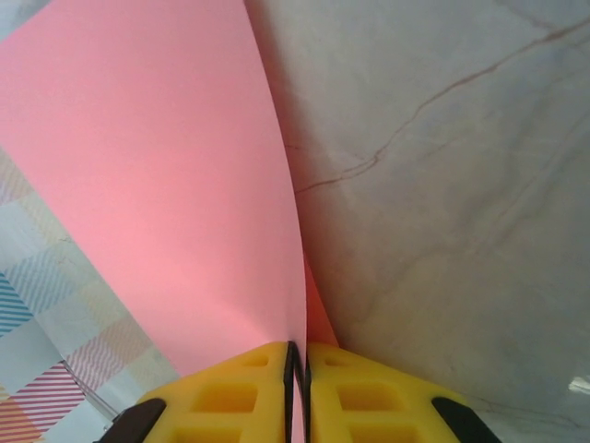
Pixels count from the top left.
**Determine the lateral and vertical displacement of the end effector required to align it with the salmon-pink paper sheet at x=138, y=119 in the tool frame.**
The gripper should go 3.8 cm left and 5.6 cm up.

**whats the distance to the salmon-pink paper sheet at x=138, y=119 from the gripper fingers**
Something like 7.1 cm.

